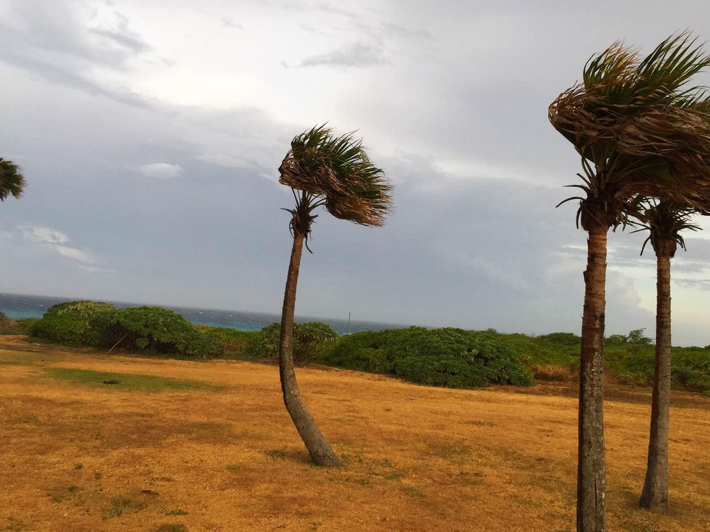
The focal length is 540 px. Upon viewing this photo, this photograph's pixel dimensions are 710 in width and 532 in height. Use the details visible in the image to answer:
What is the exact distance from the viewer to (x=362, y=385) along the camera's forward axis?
21.1 meters

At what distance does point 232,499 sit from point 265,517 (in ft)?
2.57

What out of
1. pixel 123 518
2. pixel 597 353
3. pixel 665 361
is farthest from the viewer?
pixel 665 361

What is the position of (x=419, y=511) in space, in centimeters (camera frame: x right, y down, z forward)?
(87, 333, 745)

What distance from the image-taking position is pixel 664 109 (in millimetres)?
4972

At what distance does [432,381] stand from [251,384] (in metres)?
8.23

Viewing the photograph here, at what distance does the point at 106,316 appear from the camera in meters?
27.4

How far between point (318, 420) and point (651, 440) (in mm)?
7458

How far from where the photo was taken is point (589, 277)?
5356 mm

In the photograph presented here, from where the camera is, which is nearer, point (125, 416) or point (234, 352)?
point (125, 416)

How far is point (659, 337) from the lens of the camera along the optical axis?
783 cm

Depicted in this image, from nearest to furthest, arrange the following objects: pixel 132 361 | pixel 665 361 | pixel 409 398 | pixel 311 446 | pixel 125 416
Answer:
pixel 665 361 < pixel 311 446 < pixel 125 416 < pixel 409 398 < pixel 132 361

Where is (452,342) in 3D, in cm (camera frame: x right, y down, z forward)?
(462, 360, 2559)

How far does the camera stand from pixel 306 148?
9217mm

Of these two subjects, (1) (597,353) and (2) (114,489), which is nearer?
(1) (597,353)

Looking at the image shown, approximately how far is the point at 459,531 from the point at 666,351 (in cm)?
393

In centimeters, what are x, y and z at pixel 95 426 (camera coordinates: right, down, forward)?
(-515, 318, 1086)

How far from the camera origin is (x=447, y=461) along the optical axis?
33.5 ft

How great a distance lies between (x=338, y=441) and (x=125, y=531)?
5.56 meters

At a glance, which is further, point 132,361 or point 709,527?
point 132,361

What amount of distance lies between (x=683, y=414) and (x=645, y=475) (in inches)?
354

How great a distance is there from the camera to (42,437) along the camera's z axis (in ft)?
32.2

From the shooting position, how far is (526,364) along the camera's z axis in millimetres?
27467
